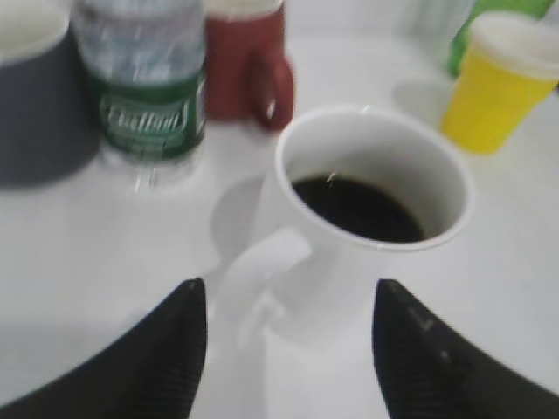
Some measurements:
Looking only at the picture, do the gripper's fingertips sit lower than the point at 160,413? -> No
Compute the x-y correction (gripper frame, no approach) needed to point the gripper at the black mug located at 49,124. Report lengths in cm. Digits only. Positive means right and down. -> (-11.8, -2.8)
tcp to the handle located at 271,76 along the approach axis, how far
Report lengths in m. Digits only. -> 0.165
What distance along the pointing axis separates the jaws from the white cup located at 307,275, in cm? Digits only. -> 4.3
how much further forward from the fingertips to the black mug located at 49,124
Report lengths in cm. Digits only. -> 11.4
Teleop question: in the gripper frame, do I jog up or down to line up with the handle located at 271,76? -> up
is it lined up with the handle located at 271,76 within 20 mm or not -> No
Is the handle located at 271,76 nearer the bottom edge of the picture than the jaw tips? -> No
